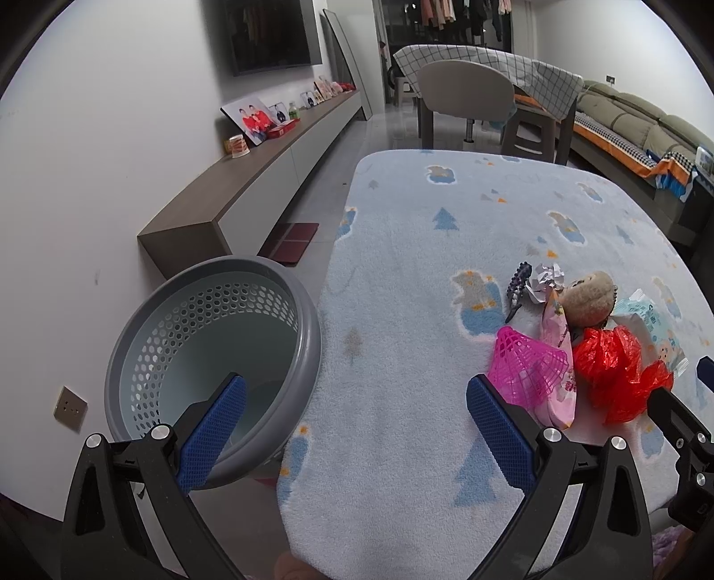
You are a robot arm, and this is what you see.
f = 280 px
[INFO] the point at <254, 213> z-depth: 73 cm
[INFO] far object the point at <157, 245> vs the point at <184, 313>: the point at <157, 245>
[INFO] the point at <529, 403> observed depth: 16 cm
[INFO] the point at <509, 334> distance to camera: 19 cm
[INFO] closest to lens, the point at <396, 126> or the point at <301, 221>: the point at <301, 221>
